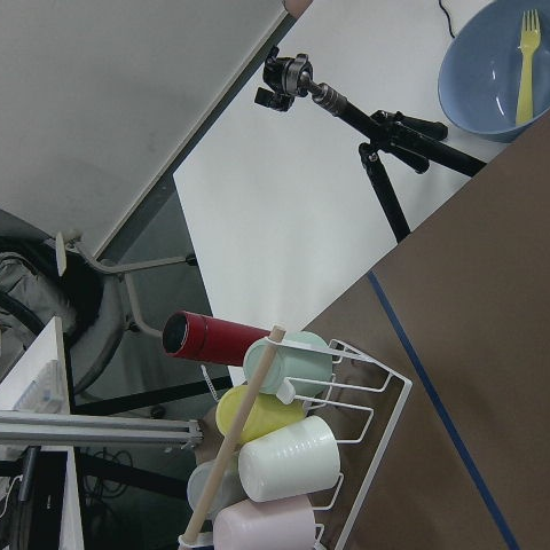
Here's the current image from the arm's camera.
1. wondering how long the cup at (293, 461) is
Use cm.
9.9 cm
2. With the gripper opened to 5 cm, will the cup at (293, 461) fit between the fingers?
no
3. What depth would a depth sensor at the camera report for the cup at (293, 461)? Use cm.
51.8 cm
